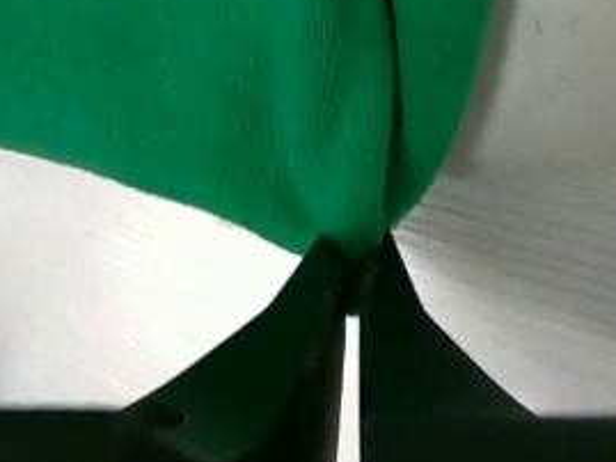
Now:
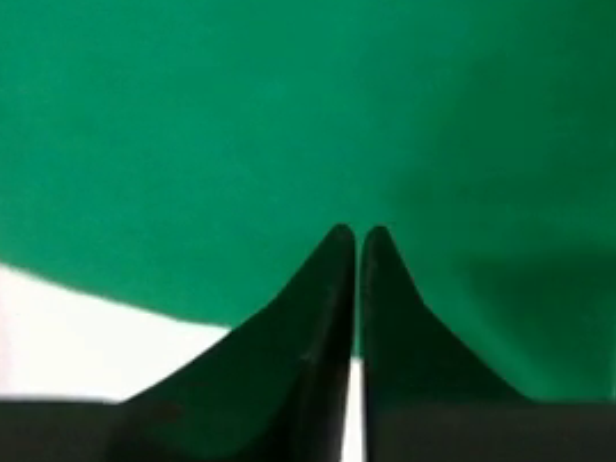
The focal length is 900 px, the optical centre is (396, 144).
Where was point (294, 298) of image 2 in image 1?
on the gripper
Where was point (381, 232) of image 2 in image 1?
moved
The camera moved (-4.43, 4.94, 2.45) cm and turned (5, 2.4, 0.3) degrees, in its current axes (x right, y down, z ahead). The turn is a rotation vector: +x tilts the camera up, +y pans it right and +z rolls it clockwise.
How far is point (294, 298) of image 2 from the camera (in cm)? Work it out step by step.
Match in image 1: it moves with the camera, so can't triangulate
Depth ≈ 10.9 cm
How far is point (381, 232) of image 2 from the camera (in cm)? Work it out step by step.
Match in image 1: it moved, so can't triangulate
Depth ≈ 14.2 cm
